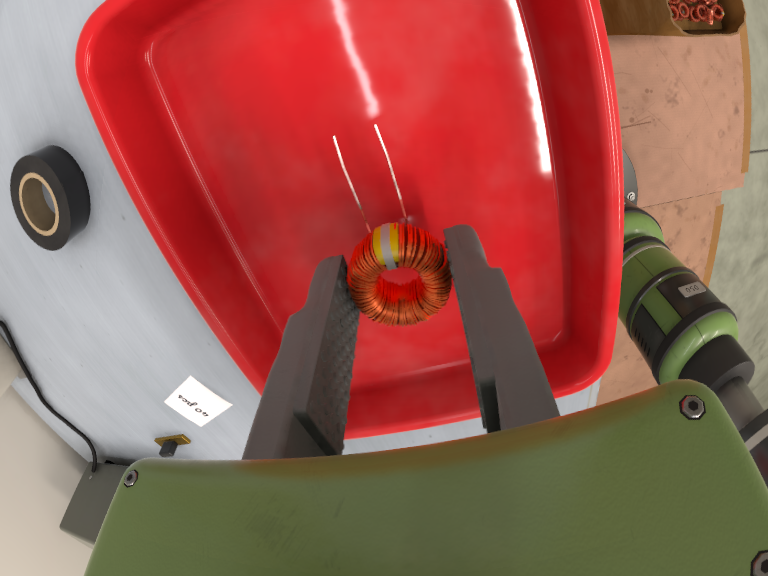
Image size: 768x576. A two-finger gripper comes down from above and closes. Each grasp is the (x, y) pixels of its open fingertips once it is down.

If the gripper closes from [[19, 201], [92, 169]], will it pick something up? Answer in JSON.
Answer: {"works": true}

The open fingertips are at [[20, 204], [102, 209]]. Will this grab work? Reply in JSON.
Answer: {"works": true}

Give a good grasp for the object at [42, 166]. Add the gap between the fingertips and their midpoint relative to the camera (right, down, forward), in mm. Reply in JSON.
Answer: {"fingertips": [[31, 135], [80, 253]], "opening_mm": 84, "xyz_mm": [-201, -56, 154]}

